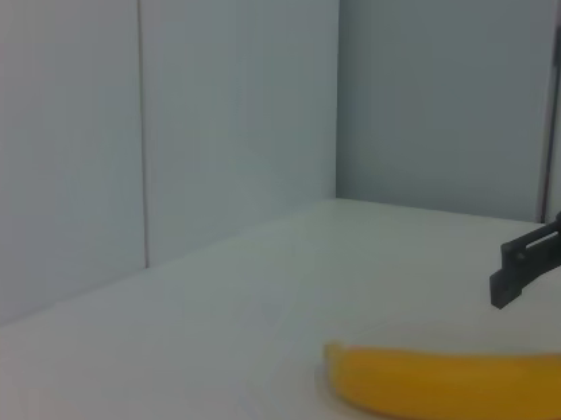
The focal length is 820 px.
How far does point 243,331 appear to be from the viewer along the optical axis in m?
0.574

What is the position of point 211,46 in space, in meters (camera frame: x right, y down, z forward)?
(-0.064, -0.151, 0.749)

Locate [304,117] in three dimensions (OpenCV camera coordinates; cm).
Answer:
(2.6, -10.4, 92.1)

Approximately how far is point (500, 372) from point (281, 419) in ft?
0.397

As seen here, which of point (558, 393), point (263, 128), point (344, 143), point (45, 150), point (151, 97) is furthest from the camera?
point (344, 143)

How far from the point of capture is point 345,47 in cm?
98.9

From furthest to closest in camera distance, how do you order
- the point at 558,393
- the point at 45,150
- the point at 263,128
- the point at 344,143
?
the point at 344,143
the point at 263,128
the point at 45,150
the point at 558,393

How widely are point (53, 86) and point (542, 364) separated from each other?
1.226ft

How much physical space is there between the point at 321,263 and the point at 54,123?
0.269 metres

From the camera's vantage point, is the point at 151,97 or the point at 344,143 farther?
the point at 344,143

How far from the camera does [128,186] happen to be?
674 mm

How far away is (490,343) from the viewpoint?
0.564 metres

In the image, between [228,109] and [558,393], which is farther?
[228,109]

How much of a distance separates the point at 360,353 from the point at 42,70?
0.299 m

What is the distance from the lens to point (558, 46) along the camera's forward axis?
2.880 feet

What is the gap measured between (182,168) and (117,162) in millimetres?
88

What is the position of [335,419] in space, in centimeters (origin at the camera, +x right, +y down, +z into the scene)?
(2.9, 11.5, 45.5)

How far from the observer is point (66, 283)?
63.0cm

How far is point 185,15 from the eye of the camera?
71.1cm

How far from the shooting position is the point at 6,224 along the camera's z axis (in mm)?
568

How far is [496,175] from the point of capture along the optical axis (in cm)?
93.4

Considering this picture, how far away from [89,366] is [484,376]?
0.774ft

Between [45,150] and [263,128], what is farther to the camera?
[263,128]
